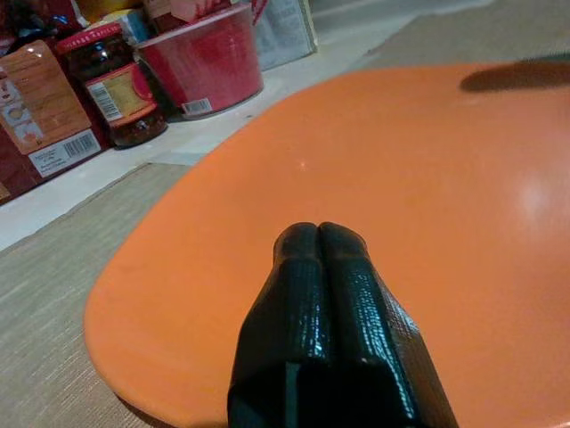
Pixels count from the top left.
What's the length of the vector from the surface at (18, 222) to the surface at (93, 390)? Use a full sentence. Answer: The straight-line distance between the surface at (18, 222) and the surface at (93, 390) is 0.240 m.
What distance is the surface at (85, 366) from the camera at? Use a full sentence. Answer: Measured from the camera, the surface at (85, 366) is 0.131 m away.
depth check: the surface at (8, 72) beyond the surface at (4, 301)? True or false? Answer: true
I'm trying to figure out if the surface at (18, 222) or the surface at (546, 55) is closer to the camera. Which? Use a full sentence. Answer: Between the surface at (18, 222) and the surface at (546, 55), the one closer to the camera is the surface at (546, 55).
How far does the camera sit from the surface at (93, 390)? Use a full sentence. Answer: The distance between the camera and the surface at (93, 390) comes out to 0.120 m.
